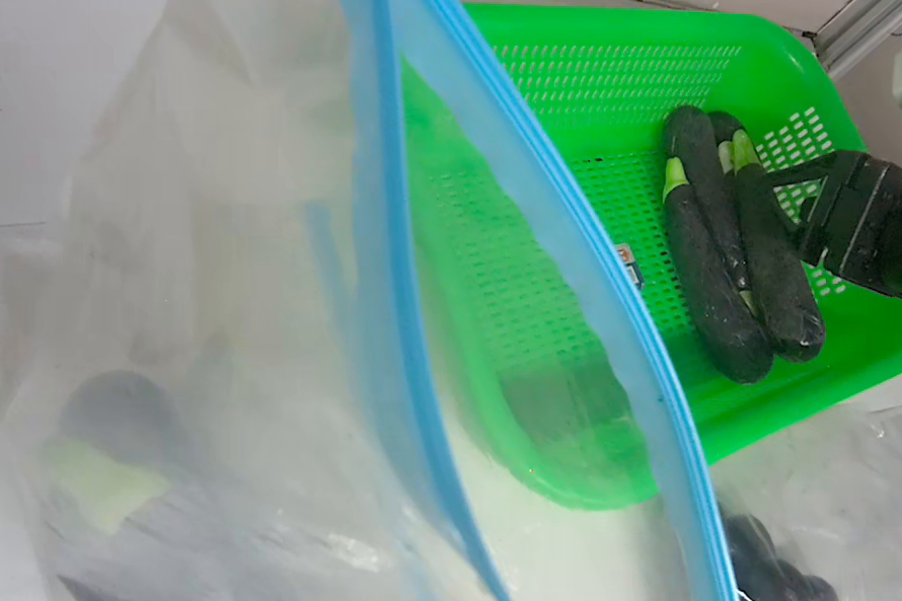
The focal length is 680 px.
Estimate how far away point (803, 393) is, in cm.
40.6
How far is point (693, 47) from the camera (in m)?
0.490
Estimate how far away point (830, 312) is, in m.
0.532
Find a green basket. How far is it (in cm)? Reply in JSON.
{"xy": [606, 68], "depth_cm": 46.4}
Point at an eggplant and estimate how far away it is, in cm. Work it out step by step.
Position in the image: (781, 292)
Edges: (731, 155), (806, 359)
Span in the image = √((806 − 731)² + (359 − 155)²) = 217 px
Physical span ≈ 16.1 cm
Depth = focal length × physical span ÷ span in the image = 680 × 16.1 ÷ 217 = 50.5 cm
